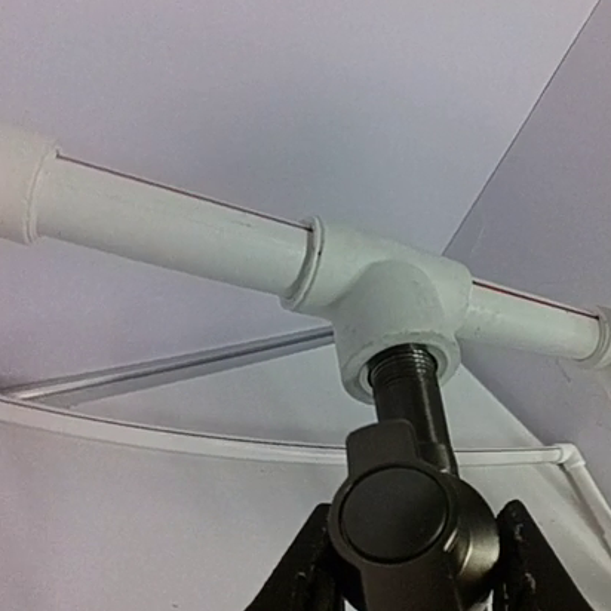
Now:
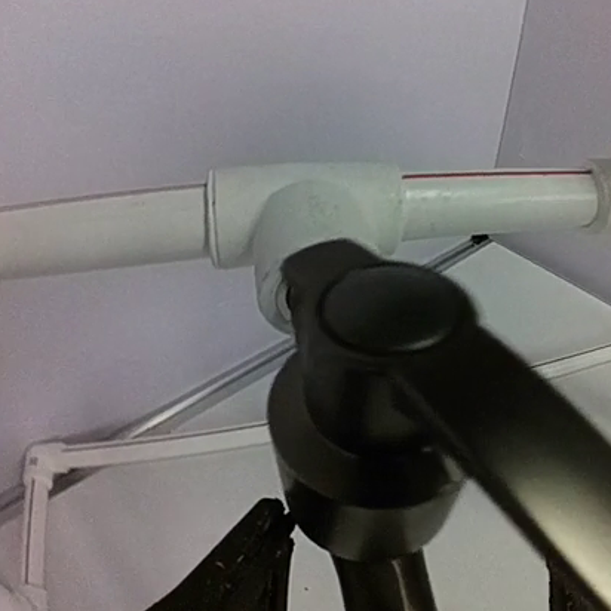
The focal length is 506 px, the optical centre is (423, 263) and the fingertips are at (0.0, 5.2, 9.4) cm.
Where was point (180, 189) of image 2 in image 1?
[284, 223]
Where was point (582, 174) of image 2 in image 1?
[592, 318]
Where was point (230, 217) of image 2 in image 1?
[330, 271]
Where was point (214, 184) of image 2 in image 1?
[323, 235]
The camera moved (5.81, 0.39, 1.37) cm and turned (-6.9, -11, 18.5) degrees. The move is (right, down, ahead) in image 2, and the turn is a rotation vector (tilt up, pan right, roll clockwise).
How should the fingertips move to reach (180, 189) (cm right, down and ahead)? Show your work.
Match in image 1: (284, 223)
Lens distortion: too large to triangulate
Depth: about 14.8 cm
Right of the camera: about -7.8 cm
Down from the camera: about -2.4 cm
Offset = (right, down, depth) - fingertips = (-7.8, -2.4, 14.8) - (0.0, 5.2, 9.4) = (-7.8, -7.6, 5.4) cm
Would the fingertips close on that exact spot? no
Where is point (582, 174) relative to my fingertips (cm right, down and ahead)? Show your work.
Match in image 1: (592, 318)
Lens distortion: small
With the camera's turn undone = (592, 318) rotated by (6.9, 11, -18.5) degrees = (707, 182)
Parallax in x = 707 - 582 = 125 px
Pixels from centre = 707 - 423 = 284 px
Depth = (focal length * move right - pixels from centre * move ahead) / parallax = (506 * 5.81 - 284 * 1.37) / 125 = (2939.86 - 389.08) / 125 = 2550.78 / 125 = 20.4 cm
Right of the camera: about 6.7 cm
Down from the camera: about -3.8 cm
Offset = (right, down, depth) - fingertips = (6.7, -3.8, 20.4) - (0.0, 5.2, 9.4) = (6.7, -9.0, 11.0) cm
Would the fingertips close on that exact spot? no
